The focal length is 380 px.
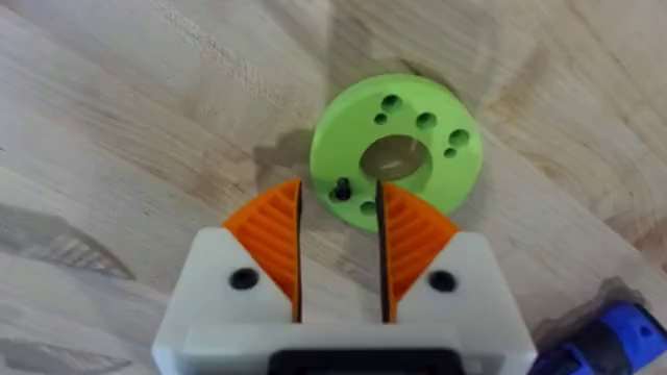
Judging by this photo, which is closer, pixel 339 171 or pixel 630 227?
pixel 339 171

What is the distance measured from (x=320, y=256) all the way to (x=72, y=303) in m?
0.190

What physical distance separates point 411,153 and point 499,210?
0.072 meters

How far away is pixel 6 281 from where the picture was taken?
0.879 ft

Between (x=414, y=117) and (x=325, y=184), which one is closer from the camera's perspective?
(x=414, y=117)

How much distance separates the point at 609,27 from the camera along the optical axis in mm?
179

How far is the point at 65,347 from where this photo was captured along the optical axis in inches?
12.09

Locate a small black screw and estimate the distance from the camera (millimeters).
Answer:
(341, 192), 202 millimeters

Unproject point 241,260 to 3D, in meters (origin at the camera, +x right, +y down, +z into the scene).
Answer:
(-0.039, 0.032, 0.153)

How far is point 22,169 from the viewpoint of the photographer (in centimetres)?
21.9

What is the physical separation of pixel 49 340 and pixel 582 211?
400 millimetres

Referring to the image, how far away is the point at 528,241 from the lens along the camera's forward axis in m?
0.247

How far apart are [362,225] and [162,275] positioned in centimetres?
15.0

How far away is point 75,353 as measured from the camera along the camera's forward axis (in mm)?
311

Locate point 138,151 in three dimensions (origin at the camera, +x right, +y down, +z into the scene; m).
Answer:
(-0.112, -0.017, 0.213)

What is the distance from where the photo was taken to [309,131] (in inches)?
8.14

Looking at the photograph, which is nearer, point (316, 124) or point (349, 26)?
point (349, 26)

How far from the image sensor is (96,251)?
252 mm
